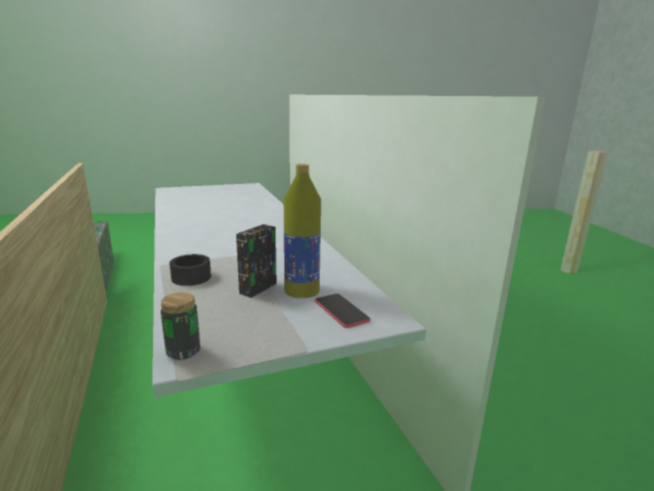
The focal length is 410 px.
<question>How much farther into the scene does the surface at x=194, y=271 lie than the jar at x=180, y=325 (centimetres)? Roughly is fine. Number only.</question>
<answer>31</answer>
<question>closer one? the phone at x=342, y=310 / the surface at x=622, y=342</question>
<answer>phone at x=342, y=310</answer>
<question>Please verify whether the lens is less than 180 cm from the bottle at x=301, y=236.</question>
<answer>Yes.</answer>
